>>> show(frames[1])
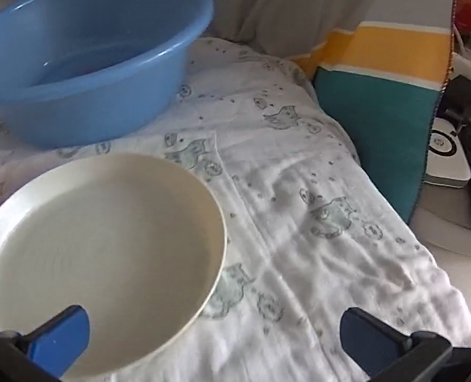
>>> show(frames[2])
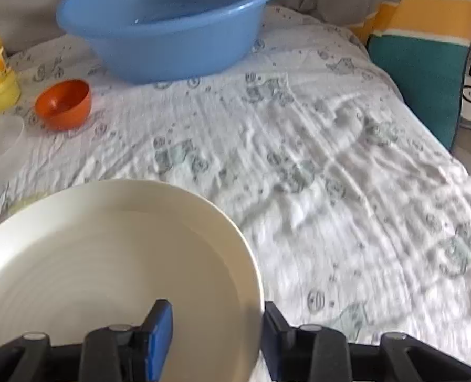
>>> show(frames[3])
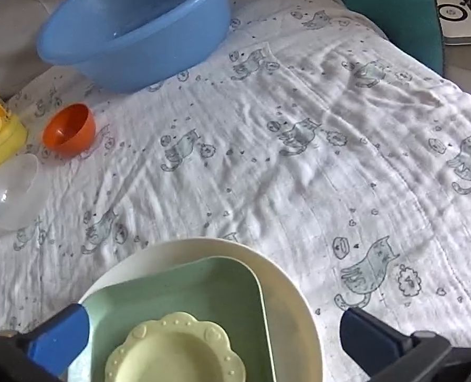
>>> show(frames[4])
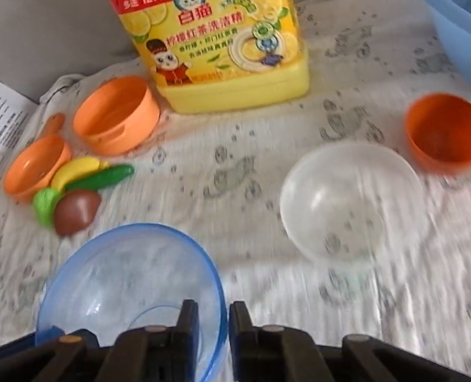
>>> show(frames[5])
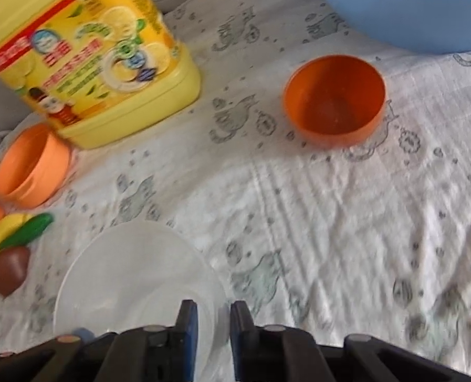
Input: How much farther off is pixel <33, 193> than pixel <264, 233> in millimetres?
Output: 104 millimetres
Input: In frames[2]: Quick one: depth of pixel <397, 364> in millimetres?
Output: 73 millimetres
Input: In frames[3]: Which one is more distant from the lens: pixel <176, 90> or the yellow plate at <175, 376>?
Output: Pixel <176, 90>
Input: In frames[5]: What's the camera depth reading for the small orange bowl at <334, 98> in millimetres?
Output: 261 millimetres
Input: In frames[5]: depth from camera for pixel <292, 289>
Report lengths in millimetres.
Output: 221 millimetres
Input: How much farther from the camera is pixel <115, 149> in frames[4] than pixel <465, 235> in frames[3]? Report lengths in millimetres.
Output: 164 millimetres
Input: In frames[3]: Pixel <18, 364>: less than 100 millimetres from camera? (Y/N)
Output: Y
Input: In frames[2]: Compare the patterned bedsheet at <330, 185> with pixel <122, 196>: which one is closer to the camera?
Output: Pixel <122, 196>
